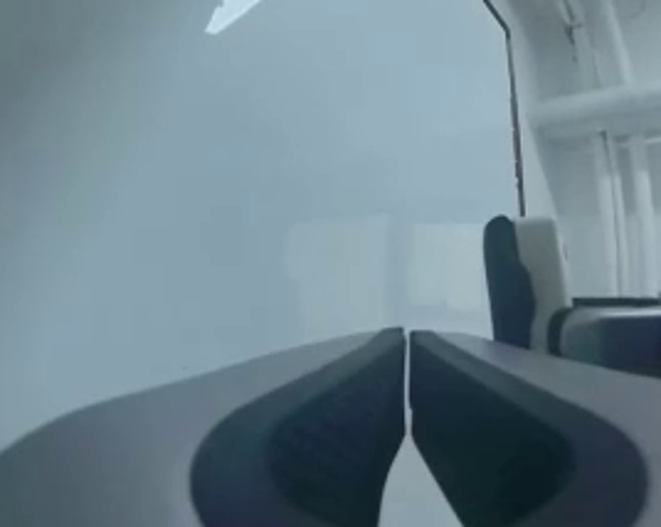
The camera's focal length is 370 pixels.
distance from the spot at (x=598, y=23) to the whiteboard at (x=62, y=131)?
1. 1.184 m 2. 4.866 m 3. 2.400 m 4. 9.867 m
3. 2.400 m
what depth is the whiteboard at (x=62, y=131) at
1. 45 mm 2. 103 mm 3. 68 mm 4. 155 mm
4. 155 mm
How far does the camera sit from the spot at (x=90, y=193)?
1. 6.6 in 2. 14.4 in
1. 6.6 in
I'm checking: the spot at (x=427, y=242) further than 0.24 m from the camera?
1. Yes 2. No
1. Yes
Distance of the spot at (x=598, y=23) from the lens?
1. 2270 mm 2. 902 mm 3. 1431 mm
3. 1431 mm
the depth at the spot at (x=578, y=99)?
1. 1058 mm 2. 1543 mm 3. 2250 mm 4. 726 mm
2. 1543 mm
